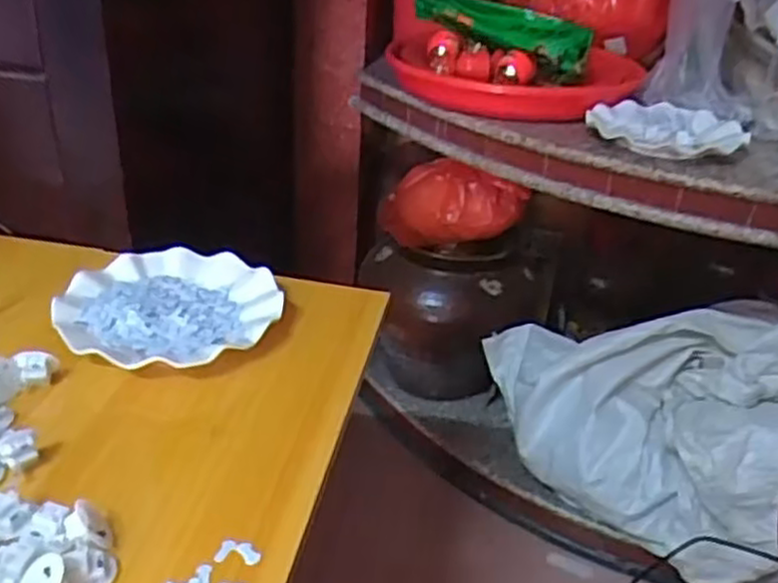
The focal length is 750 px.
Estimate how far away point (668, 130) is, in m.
0.890
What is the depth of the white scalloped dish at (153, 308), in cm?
65.6
